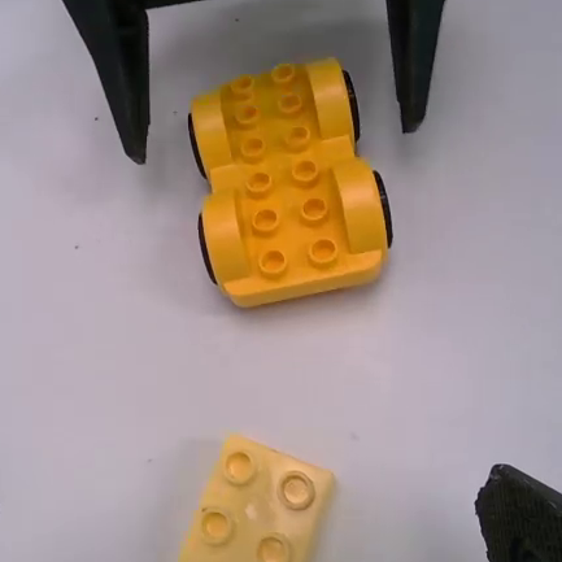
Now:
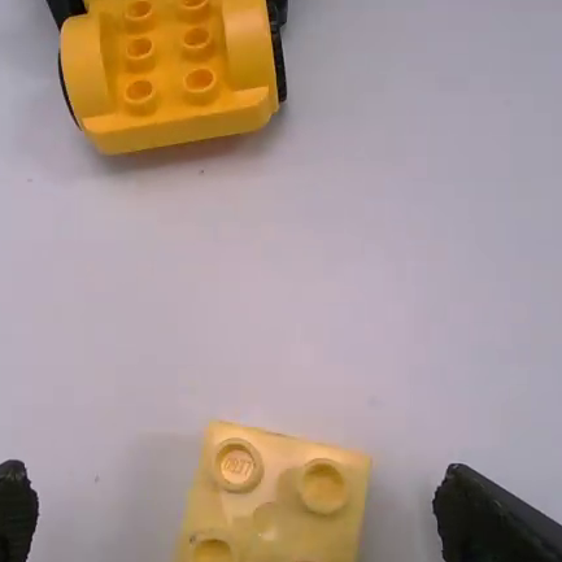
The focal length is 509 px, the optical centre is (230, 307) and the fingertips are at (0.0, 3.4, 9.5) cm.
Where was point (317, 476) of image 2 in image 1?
[292, 482]
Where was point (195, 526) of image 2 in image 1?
[206, 502]
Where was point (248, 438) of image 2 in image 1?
[250, 450]
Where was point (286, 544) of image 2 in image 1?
[264, 522]
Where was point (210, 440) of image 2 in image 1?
[226, 448]
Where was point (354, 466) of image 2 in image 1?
[319, 478]
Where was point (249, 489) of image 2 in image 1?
[245, 484]
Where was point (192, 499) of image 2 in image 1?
[207, 484]
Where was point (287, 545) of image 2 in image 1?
[265, 523]
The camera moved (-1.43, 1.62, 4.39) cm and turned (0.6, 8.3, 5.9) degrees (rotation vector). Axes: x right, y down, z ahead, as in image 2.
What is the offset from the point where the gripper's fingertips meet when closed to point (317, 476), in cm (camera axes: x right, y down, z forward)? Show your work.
Match in image 1: (292, 482)
Lens distortion: small
With the camera's turn undone = (292, 482) rotated by (-0.6, -8.3, -5.9) degrees = (236, 483)
Disparity in x = 236 − 317 = -81 px
Pixels from centre = 236 − 230 = 6 px
Depth = (focal length × move right − pixels from centre × move ahead) ÷ disparity = (509 × (-1.43) − 6 × 4.39) ÷ (-81) = (-727.87 − 26.34) ÷ (-81) = -754.21 ÷ (-81) = 9.3 cm
Right of the camera = (x − centre x) × depth ÷ focal length = (317 − 230) × 9.3 ÷ 509 = 1.6 cm
Down from the camera = (y − centre y) × depth ÷ focal length = (476 − 307) × 9.3 ÷ 509 = 3.1 cm
From the fingertips = (right, down, depth) − fingertips = (1.6, 3.1, 9.3) − (0.0, 3.4, 9.5) = (1.6, -0.3, -0.2) cm
Would closing now pinch that exact spot? yes
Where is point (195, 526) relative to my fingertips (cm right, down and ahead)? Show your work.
Match in image 1: (206, 502)
Lens distortion: small
With the camera's turn undone = (206, 502) rotated by (-0.6, -8.3, -5.9) degrees = (152, 516)
Disparity in x = 152 − 195 = -43 px
Pixels from centre = 152 − 230 = -78 px
Depth = (focal length × move right − pixels from centre × move ahead) ÷ disparity = (509 × (-1.43) − (-78) × 4.39) ÷ (-43) = (-727.87 − (-342.42)) ÷ (-43) = -385.45 ÷ (-43) = 9.0 cm
Right of the camera = (x − centre x) × depth ÷ focal length = (195 − 230) × 9.0 ÷ 509 = -0.6 cm
Down from the camera = (y − centre y) × depth ÷ focal length = (526 − 307) × 9.0 ÷ 509 = 3.9 cm
From the fingertips = (right, down, depth) − fingertips = (-0.6, 3.9, 9.0) − (0.0, 3.4, 9.5) = (-0.6, 0.5, -0.5) cm
Would closing now pinch that exact spot? yes
